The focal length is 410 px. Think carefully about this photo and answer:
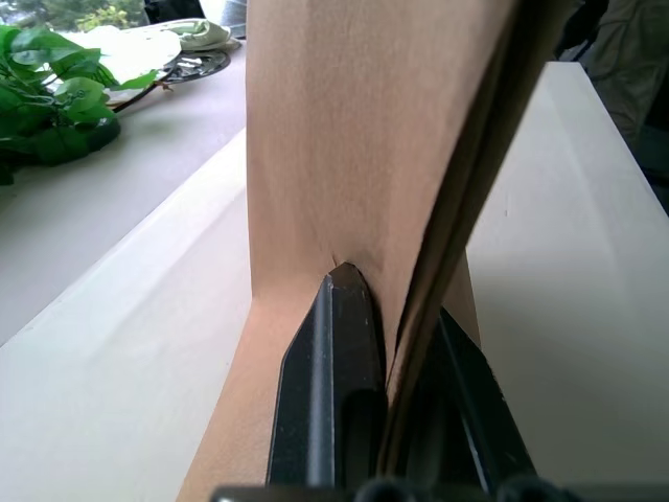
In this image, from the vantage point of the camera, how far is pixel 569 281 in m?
0.210

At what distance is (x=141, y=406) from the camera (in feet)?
0.584

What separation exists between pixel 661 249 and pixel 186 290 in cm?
26.5

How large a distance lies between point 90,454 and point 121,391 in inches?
1.14

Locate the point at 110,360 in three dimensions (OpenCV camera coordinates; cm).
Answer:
(-11.0, 5.3, 20.2)

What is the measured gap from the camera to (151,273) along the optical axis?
0.250m

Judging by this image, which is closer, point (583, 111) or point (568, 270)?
point (568, 270)

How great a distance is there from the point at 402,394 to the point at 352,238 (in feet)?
0.121

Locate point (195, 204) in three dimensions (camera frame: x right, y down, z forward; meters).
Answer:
(-0.102, -0.036, 0.304)

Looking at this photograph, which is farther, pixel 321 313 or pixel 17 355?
pixel 17 355

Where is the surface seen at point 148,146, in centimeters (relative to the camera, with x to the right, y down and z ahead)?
(-17.3, -10.0, 38.4)

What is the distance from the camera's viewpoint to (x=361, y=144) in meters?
0.081

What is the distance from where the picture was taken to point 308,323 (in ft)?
0.234

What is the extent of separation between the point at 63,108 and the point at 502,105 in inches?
15.67

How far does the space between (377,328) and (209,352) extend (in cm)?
14.7

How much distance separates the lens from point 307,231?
11.5 centimetres

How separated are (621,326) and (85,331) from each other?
0.267 metres

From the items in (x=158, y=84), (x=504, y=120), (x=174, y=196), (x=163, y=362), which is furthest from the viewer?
(x=158, y=84)

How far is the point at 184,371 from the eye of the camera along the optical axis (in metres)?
0.190

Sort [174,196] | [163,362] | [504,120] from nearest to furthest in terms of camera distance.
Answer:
[504,120], [163,362], [174,196]

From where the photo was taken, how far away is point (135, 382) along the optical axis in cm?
18.9

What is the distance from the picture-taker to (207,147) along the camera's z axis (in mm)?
376

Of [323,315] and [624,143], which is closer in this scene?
[323,315]
